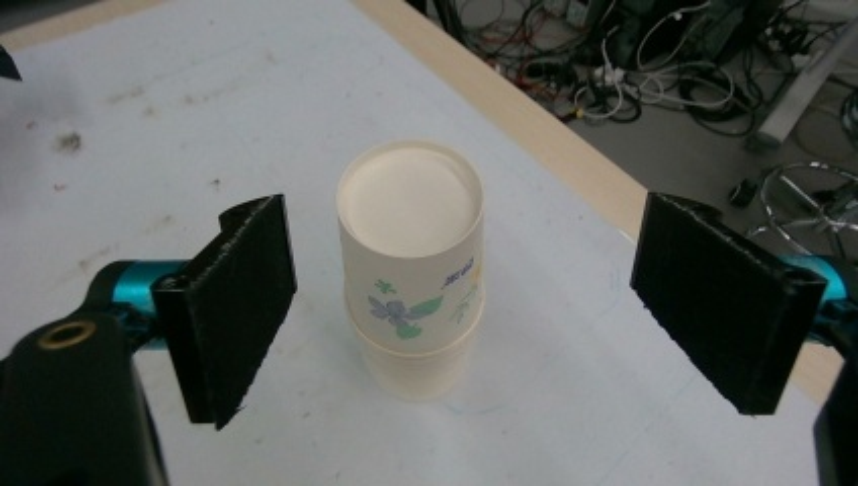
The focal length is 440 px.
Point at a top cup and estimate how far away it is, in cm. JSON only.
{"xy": [409, 195], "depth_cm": 16.1}
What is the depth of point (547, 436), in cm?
28.5
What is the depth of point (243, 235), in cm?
8.5
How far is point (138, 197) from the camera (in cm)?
38.2
